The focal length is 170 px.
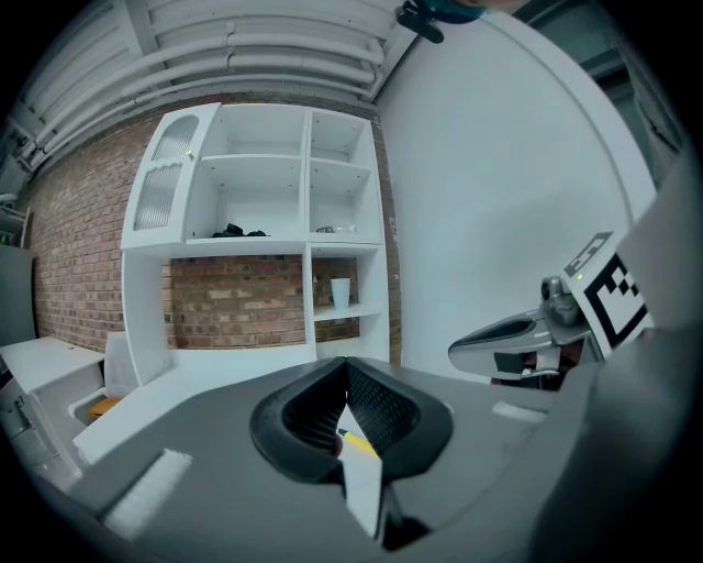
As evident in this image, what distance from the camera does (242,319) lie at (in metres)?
0.725

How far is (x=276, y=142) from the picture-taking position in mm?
710

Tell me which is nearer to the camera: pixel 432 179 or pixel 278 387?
pixel 278 387

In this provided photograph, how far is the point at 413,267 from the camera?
941 millimetres

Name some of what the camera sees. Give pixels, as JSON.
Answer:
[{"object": "yellow handle", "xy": [357, 443]}]

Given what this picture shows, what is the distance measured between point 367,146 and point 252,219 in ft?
2.094

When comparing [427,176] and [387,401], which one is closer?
[387,401]

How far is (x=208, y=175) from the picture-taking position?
1.577 ft

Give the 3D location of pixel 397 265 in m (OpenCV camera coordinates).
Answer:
(0.318, -0.089, 1.055)

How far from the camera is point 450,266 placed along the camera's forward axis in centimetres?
71.2

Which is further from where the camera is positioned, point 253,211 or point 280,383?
point 253,211

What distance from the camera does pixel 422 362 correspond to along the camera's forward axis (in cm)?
88.0

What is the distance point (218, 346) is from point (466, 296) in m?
1.205

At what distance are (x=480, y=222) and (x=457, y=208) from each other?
0.449ft

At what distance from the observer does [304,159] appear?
535 mm

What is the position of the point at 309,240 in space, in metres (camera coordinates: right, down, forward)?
(-0.130, -0.129, 0.534)

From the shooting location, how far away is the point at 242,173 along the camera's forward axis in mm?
545

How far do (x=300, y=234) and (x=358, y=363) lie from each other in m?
0.505
